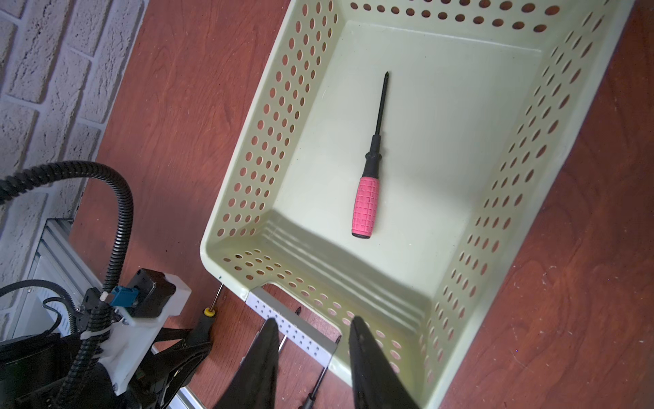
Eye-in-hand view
> Quick one, camera's view: which side of the pink-handled screwdriver seen at [364, 216] is closer to the gripper, left or right?
Left.
> Suppose the gripper grabbed at its current spot and missed the pink handle seen at [369, 183]; from the camera's view, was the miss to the left or right of the pink handle seen at [369, 183]?
Left.
